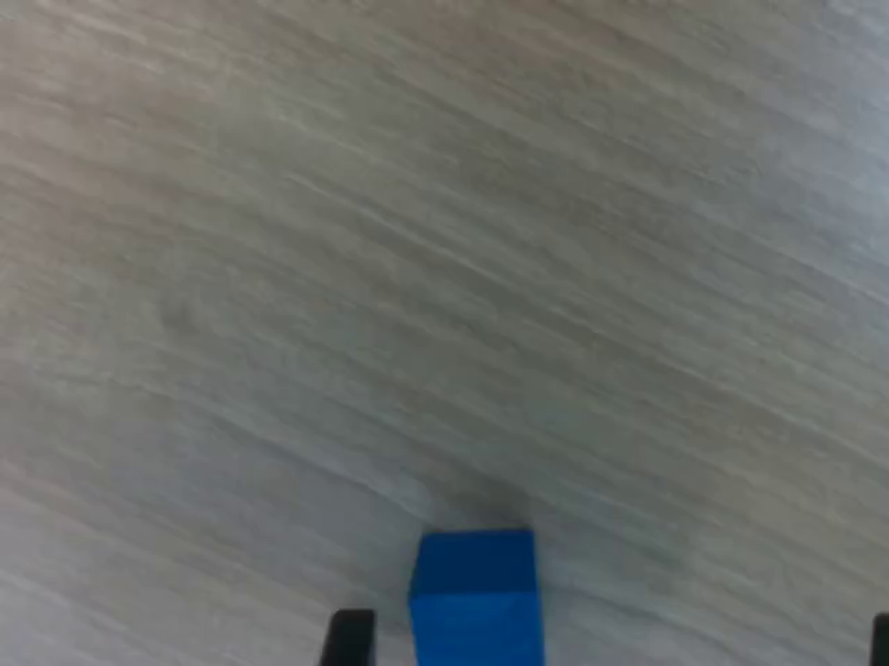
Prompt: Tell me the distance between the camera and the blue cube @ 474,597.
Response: That's 16.6 cm.

